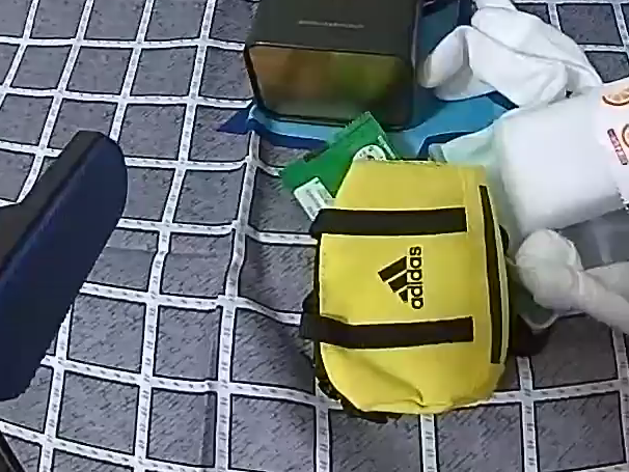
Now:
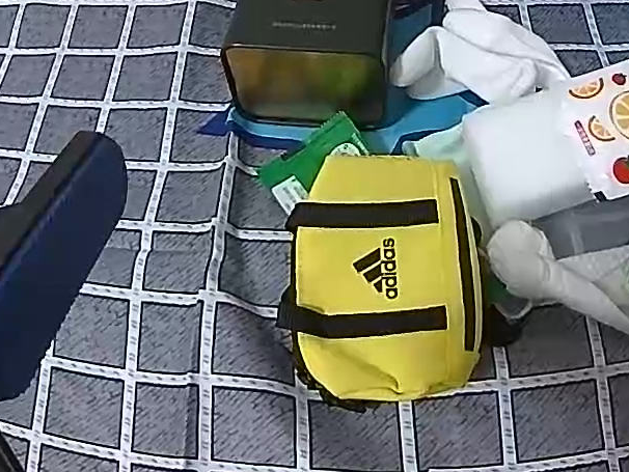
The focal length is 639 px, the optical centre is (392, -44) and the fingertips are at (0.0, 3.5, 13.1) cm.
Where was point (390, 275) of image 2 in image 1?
[416, 285]
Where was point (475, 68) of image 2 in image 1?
[504, 70]
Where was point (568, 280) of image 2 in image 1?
[596, 291]
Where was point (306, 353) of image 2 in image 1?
[328, 362]
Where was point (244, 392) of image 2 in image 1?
[264, 401]
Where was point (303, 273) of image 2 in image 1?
[327, 281]
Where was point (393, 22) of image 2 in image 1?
[422, 20]
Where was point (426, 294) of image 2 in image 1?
[452, 305]
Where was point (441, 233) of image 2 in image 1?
[469, 243]
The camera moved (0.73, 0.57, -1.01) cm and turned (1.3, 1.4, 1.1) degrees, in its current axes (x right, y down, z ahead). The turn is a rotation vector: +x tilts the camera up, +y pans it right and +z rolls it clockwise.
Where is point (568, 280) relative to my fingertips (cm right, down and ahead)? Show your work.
Same point in image 1: (596, 291)
Lens distortion: too large to triangulate
Depth ≈ 23.6 cm
Right of the camera ≈ 7.4 cm
Down from the camera ≈ 13.6 cm
Offset = (right, down, depth) - fingertips = (7.4, 13.6, 23.6) - (0.0, 3.5, 13.1) = (7.4, 10.1, 10.5) cm
If I closed now, would that point be between the fingertips? no
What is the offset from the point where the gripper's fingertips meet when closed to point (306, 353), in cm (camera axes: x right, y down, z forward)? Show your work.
Same point in image 1: (328, 362)
Lens distortion: too large to triangulate
Depth ≈ 21.1 cm
Right of the camera ≈ -3.3 cm
Down from the camera ≈ 15.3 cm
Offset = (right, down, depth) - fingertips = (-3.3, 15.3, 21.1) - (0.0, 3.5, 13.1) = (-3.3, 11.8, 8.0) cm
If I closed now, would that point be between the fingertips? no
